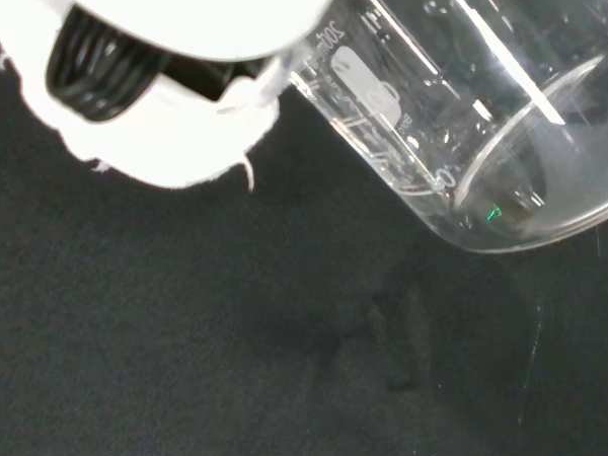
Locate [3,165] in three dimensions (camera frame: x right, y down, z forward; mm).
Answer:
(-114, -24, 237)

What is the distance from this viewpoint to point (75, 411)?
10.01 inches

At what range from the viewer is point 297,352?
0.265 meters

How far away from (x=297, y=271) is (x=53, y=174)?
103 millimetres

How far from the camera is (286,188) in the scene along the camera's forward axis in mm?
255

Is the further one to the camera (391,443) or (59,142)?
(391,443)

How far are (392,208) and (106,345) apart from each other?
13.0 cm

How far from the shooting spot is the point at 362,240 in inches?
10.33

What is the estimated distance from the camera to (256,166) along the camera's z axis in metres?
0.251

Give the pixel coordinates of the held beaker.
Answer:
(470, 111)

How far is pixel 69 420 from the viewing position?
254mm

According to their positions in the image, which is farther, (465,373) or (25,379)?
(465,373)

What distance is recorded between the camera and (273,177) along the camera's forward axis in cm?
25.3

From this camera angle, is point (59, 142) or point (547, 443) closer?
point (59, 142)

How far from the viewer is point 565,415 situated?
28.8 centimetres

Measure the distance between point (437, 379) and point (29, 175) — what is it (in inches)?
7.45

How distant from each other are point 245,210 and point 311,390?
84mm

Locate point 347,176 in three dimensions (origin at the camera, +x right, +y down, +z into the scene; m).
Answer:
(0.018, -0.021, 0.258)
